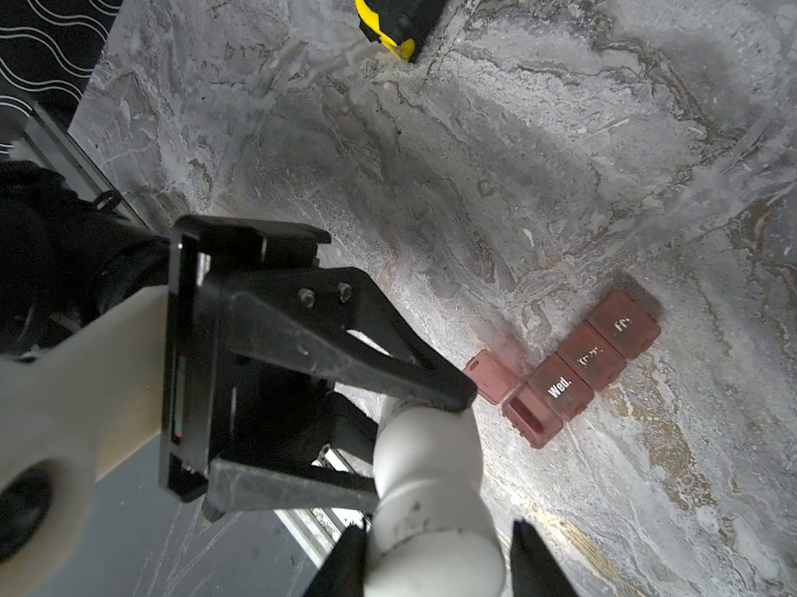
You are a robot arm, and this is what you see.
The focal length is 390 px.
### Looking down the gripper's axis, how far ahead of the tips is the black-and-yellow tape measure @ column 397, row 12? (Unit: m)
0.30 m.

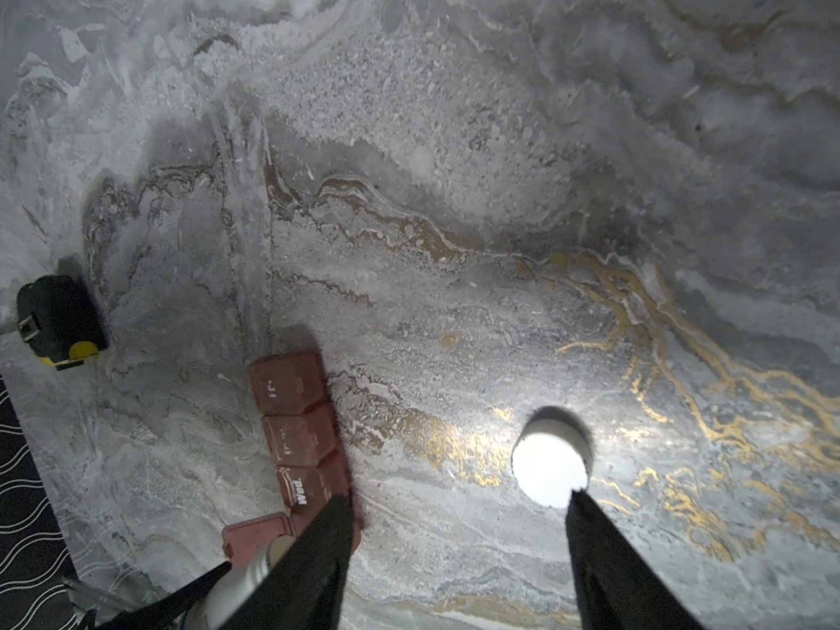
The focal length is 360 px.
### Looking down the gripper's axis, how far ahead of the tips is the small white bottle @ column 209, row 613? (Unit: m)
0.04 m.

